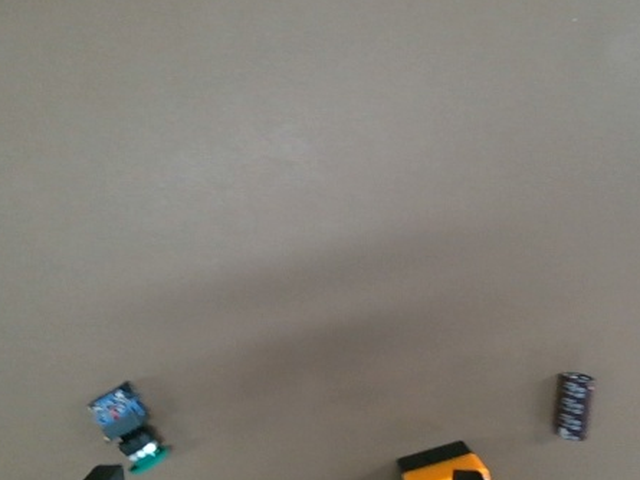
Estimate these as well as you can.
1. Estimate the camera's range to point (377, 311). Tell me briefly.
About 0.526 meters.
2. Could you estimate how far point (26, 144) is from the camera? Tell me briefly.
Maybe 0.494 meters.
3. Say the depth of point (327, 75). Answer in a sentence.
It's about 0.508 meters away.
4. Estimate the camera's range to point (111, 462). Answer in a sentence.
The camera is 0.518 meters from point (111, 462).
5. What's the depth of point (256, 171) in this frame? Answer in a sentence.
It's about 0.509 meters away.
